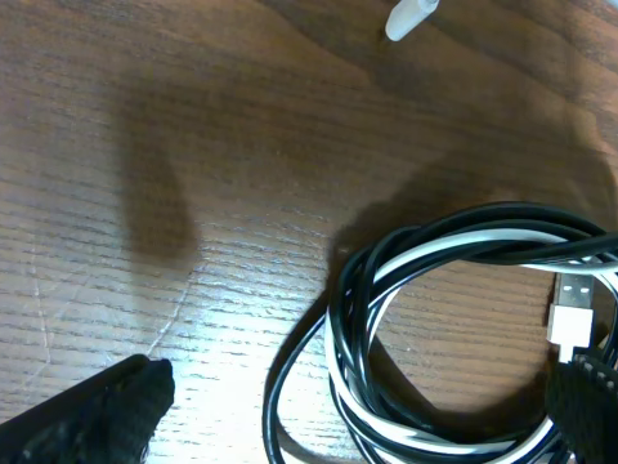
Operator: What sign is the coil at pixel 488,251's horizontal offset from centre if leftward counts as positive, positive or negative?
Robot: negative
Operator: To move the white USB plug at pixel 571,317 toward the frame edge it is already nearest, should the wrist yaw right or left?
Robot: left
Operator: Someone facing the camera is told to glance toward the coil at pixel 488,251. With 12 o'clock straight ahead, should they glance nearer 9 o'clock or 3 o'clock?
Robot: 9 o'clock
